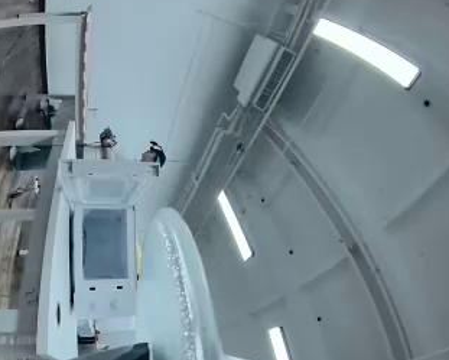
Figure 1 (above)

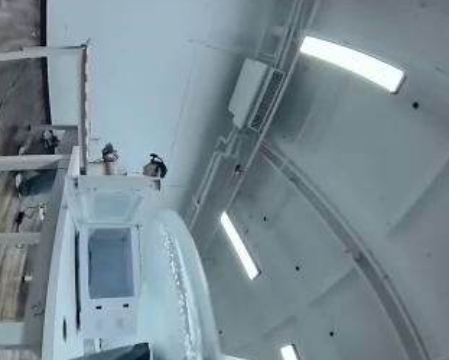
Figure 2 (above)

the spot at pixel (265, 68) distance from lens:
10 feet
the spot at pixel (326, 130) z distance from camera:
9 feet
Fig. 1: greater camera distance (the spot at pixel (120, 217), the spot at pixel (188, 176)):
The spot at pixel (188, 176)
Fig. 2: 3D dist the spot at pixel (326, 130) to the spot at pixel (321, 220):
4 feet
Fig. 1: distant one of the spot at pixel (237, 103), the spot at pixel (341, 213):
The spot at pixel (237, 103)
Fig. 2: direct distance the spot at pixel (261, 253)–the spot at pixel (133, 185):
11 feet
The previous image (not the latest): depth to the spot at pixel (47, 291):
1 foot
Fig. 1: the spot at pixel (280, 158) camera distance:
12 feet
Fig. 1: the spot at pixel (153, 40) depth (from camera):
9 feet
